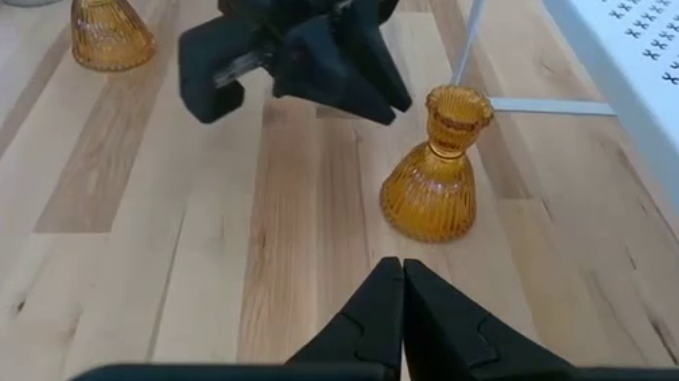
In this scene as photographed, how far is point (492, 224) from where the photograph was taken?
11.83 inches

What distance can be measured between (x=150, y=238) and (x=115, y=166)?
7.2cm

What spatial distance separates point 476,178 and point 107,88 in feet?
1.010

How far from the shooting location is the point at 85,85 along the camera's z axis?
0.371 m

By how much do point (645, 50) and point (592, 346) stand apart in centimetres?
16.8

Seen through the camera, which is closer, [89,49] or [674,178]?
[674,178]

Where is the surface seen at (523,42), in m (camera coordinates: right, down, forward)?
(0.198, -0.159, 0.462)

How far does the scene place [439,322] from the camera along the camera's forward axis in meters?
0.070

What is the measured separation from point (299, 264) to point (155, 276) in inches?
3.34

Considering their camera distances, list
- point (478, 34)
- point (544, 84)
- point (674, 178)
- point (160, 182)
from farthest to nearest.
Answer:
point (478, 34), point (544, 84), point (160, 182), point (674, 178)

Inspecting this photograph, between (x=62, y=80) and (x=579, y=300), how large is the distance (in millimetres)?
427

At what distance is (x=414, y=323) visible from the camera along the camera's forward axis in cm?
8.3

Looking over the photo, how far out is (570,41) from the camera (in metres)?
0.191

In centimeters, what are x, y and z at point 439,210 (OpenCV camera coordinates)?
(6.4, 1.3, 27.3)

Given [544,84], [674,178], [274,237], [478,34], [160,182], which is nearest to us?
[674,178]

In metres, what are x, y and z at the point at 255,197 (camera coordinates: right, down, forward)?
(-0.057, 0.005, 0.304)

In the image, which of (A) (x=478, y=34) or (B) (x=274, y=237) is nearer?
(B) (x=274, y=237)

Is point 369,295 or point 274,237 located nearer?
point 369,295

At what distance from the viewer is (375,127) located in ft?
1.175

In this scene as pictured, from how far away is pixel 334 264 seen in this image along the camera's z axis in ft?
0.897

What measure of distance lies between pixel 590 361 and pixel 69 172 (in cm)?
35.5

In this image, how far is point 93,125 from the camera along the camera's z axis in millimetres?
341

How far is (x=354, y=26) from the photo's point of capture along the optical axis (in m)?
0.275
